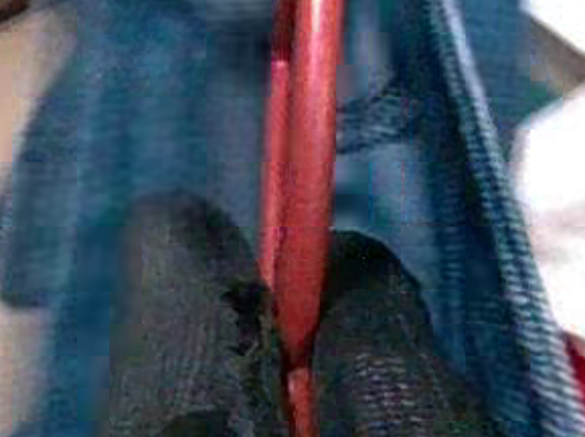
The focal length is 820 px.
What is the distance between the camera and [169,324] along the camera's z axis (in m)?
0.068

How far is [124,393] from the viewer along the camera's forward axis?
6.5cm

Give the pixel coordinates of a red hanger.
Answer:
(302, 94)

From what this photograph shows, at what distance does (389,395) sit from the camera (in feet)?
0.216

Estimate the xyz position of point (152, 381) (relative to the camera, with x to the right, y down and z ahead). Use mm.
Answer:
(-11, 13, 64)

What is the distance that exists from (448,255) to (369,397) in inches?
1.93

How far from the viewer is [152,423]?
0.061 metres

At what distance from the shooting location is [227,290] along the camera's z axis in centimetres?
7.1

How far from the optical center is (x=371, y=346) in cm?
7.0

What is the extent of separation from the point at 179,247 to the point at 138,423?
0.020 meters

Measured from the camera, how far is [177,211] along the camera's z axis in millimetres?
82

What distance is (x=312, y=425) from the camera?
0.227 feet

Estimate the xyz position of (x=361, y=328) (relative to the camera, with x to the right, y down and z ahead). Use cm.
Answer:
(0.6, 0.9, 7.2)
